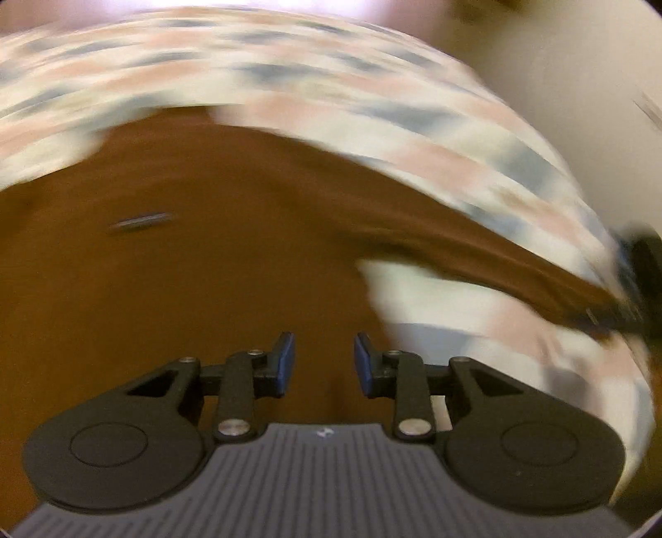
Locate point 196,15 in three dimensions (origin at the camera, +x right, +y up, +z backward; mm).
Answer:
(-373, 712, -603)

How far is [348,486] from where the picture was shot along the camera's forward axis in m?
0.05

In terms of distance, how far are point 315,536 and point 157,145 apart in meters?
0.34

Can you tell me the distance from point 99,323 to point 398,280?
0.24m

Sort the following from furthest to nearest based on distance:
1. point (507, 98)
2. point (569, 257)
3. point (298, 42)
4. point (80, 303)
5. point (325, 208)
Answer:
point (507, 98)
point (298, 42)
point (569, 257)
point (325, 208)
point (80, 303)

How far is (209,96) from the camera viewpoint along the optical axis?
1.181 feet

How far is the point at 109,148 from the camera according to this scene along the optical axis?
0.874 ft

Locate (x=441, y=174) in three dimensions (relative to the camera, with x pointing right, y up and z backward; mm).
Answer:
(156, 129, -400)

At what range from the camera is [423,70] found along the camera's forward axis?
67.4 centimetres

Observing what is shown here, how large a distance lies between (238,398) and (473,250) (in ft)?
0.96

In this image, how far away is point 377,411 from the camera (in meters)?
0.19

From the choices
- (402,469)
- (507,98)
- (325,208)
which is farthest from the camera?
(507,98)

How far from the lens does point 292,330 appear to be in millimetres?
210

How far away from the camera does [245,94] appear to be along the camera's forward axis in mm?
384

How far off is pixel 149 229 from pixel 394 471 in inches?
9.67

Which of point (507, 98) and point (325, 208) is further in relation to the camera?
point (507, 98)

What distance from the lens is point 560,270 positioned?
345 mm

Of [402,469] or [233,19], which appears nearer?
[402,469]

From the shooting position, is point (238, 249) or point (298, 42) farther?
point (298, 42)

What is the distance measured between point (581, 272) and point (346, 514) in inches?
20.12

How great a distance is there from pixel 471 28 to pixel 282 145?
1.99 metres

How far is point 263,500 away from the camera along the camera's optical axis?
42 millimetres

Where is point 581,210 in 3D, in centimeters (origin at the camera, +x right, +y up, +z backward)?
(55.7, 12.8, -51.2)
